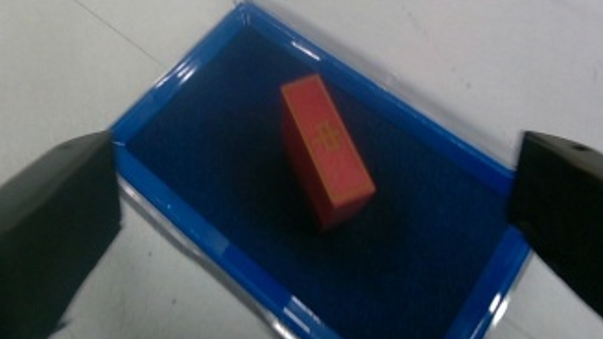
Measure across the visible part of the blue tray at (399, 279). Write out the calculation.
Physical span ≈ 13.2 cm
Opposite edges: (151, 89), (493, 311)
Span in pixels = √((493 - 151)² + (311 - 89)²) = 408 px
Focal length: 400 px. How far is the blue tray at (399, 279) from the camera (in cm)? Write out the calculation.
Depth = focal length · physical span / span in pixels = 400 · 13.2 / 408 = 12.9 cm
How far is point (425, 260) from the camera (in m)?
0.12
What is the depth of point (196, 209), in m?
0.13
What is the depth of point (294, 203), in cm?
13.0
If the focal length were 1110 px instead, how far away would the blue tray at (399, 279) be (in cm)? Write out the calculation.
Depth = focal length · physical span / span in pixels = 1110 · 13.2 / 408 = 35.9 cm
